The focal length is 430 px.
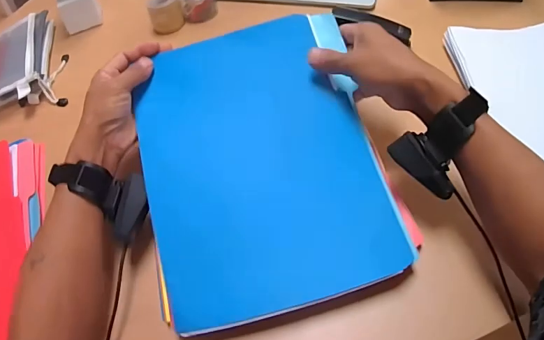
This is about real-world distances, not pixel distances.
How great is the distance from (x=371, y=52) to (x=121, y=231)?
0.970ft

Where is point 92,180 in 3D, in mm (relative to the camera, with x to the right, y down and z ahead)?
(-173, 15, 395)

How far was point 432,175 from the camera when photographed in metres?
0.38

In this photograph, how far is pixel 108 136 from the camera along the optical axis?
0.41 m

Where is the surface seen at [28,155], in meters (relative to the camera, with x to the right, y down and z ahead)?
(-0.329, -0.007, 0.518)

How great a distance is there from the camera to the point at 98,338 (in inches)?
13.84

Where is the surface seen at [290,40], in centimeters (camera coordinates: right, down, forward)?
(2.1, -13.9, 44.9)

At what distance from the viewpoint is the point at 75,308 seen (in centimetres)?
33.0

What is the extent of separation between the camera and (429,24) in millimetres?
586

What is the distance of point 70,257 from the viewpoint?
0.34 metres

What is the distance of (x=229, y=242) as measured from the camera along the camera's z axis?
402mm

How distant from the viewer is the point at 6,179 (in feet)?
1.62

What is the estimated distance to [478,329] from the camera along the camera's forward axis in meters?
0.35

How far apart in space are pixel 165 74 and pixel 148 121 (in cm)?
5.6
